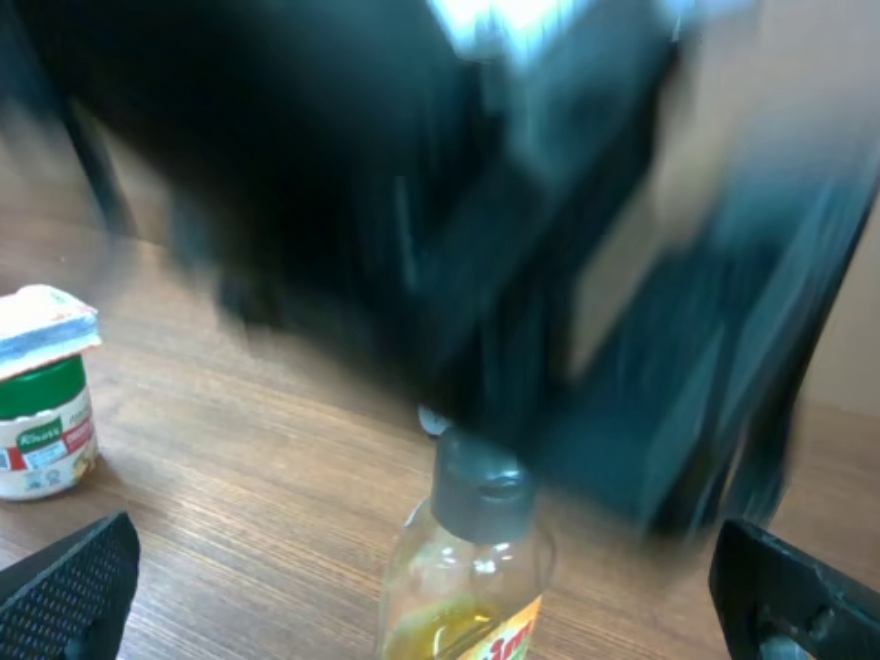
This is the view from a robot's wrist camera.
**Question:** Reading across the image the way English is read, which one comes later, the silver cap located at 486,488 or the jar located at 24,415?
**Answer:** the silver cap

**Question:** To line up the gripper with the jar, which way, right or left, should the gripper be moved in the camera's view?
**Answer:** left

